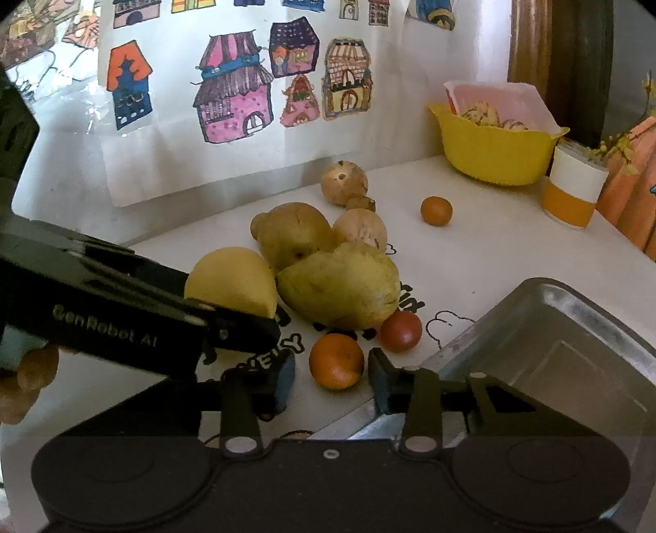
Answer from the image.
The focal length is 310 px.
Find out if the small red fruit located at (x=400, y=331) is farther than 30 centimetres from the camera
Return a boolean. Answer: false
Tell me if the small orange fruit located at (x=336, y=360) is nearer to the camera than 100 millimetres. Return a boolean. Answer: false
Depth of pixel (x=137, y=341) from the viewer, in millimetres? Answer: 79
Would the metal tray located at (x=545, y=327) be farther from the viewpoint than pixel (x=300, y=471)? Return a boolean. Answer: true
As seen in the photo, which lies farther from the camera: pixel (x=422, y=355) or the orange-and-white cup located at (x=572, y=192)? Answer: orange-and-white cup located at (x=572, y=192)
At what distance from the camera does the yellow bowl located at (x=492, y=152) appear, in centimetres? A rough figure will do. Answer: 33
